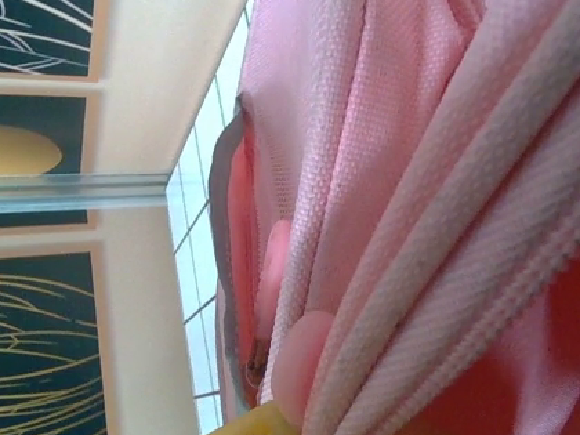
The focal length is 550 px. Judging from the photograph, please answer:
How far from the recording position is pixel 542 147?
5.5 cm

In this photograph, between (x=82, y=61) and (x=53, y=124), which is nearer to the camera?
(x=82, y=61)

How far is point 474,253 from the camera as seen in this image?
0.059 meters

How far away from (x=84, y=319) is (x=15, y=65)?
0.371 metres

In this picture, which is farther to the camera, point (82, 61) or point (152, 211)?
point (152, 211)

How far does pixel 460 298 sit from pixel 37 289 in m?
0.806

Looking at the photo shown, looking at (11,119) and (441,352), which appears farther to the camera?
(11,119)

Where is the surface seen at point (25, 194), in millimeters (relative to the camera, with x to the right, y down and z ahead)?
(-374, -33, 784)

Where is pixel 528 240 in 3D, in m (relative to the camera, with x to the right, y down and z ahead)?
(0.025, 0.002, 0.056)

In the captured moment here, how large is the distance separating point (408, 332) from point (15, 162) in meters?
0.777

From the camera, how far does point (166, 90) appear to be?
0.635 m

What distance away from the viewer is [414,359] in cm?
6.3

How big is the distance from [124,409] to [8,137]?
0.386 metres

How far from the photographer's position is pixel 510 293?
0.193ft

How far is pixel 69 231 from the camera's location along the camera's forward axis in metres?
0.808

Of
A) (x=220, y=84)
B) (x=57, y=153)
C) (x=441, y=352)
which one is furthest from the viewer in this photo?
(x=57, y=153)

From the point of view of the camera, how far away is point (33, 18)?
491mm

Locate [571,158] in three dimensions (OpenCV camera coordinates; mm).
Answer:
(28, -6, 53)

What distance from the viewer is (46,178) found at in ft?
2.601

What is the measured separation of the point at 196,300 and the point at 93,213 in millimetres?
253

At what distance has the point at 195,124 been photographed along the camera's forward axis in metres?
0.632

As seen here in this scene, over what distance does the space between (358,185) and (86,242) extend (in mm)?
787

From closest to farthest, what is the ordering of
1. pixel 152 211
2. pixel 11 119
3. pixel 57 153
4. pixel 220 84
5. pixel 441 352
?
pixel 441 352
pixel 220 84
pixel 11 119
pixel 57 153
pixel 152 211
